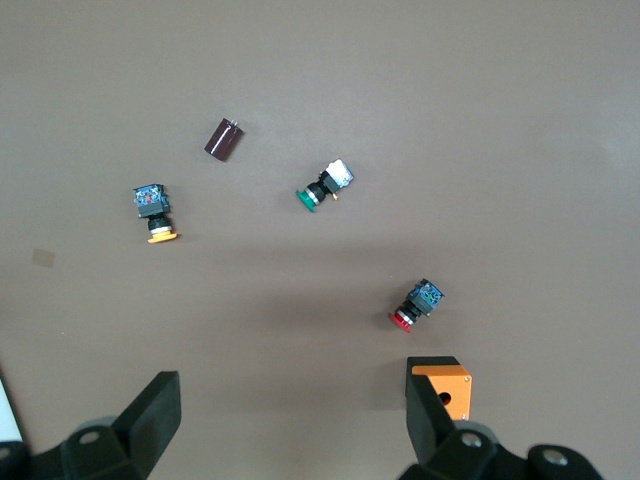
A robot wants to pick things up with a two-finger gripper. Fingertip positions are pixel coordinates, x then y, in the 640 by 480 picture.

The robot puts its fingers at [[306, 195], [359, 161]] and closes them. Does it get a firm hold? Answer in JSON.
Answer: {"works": false, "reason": "finger_hits_object"}

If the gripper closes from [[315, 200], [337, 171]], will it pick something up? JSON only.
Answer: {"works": false, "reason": "too_narrow"}

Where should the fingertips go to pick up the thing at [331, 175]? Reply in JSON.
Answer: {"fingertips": [[313, 170], [338, 203]]}

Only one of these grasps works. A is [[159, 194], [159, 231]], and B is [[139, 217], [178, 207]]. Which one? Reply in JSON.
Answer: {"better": "B", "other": "too_narrow"}

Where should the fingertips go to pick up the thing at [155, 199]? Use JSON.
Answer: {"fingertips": [[135, 220], [183, 205]]}

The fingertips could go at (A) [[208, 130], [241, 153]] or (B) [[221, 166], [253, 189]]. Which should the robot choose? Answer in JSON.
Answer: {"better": "A", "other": "misses"}

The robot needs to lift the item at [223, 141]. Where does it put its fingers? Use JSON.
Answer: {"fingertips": [[209, 130], [241, 151]]}

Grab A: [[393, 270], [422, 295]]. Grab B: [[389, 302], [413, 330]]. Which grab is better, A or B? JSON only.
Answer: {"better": "B", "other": "finger_hits_object"}

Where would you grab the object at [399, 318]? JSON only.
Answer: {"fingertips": [[414, 326], [421, 271]]}

